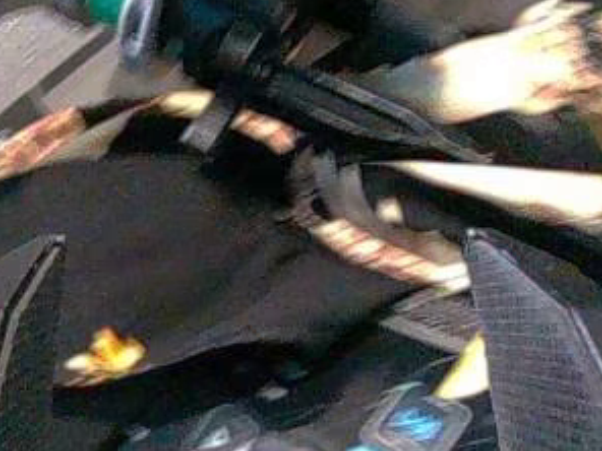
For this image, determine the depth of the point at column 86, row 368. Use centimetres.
Roughly 23.6 cm from the viewpoint.

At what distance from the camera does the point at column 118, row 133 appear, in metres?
0.307 m from the camera.

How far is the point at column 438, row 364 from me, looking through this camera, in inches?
Somewhere near 8.9 in.

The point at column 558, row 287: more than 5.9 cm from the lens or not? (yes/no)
Yes.

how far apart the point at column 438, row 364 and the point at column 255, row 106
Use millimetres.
94 mm or so.

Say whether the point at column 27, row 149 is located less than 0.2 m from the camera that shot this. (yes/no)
No.

